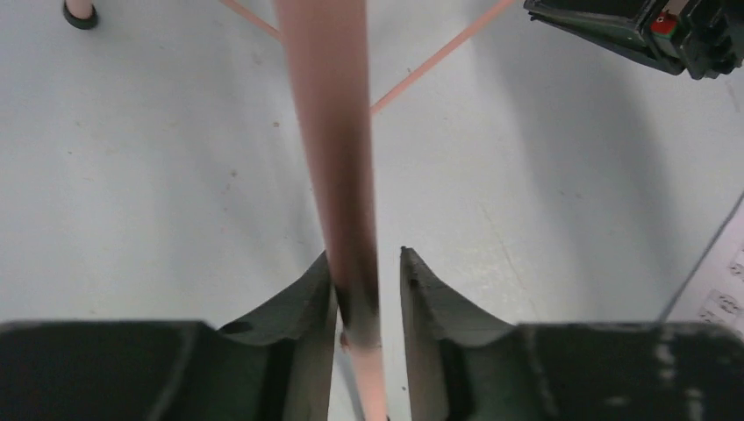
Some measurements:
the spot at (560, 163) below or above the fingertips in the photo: above
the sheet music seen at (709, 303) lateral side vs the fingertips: right
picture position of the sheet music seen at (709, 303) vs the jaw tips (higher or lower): lower
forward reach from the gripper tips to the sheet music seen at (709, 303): 4 cm
